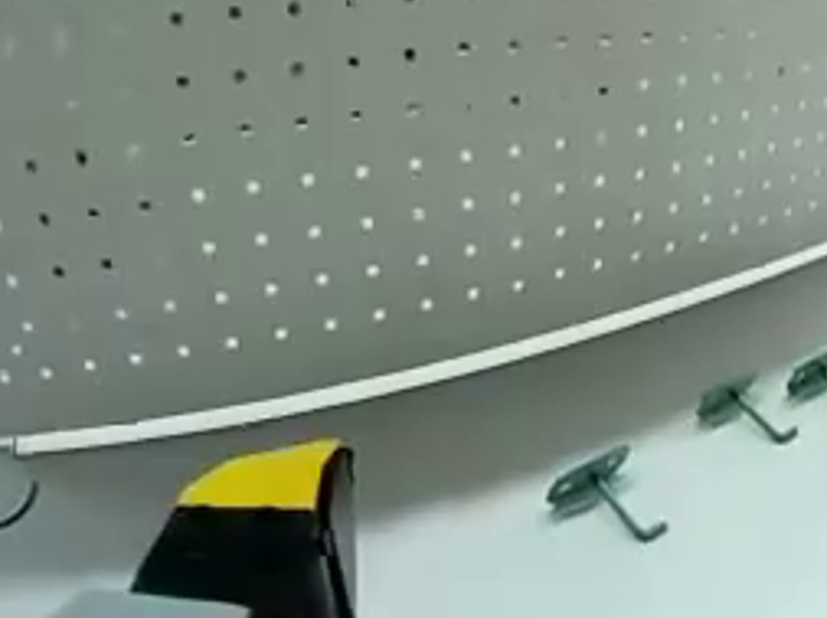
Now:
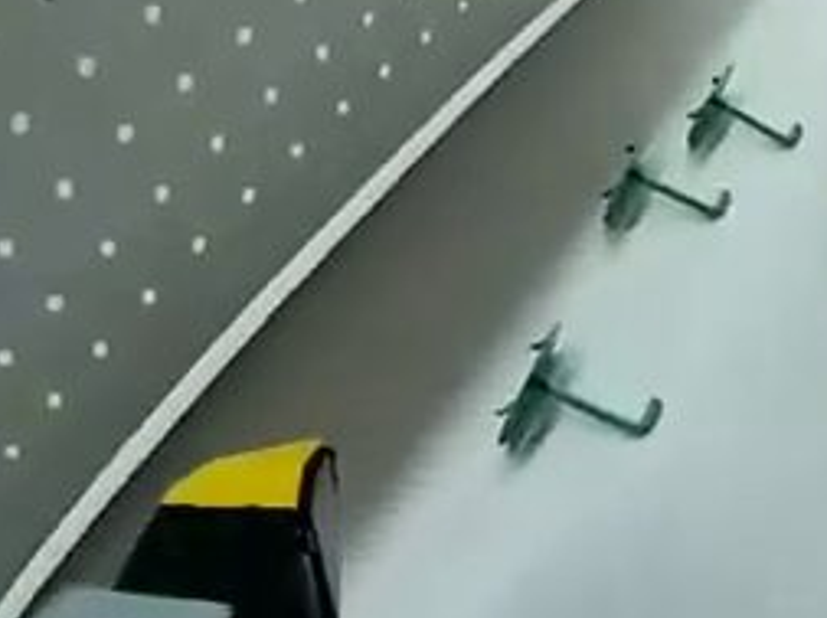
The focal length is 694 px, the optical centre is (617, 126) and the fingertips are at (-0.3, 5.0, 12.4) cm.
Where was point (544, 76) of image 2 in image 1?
[704, 323]
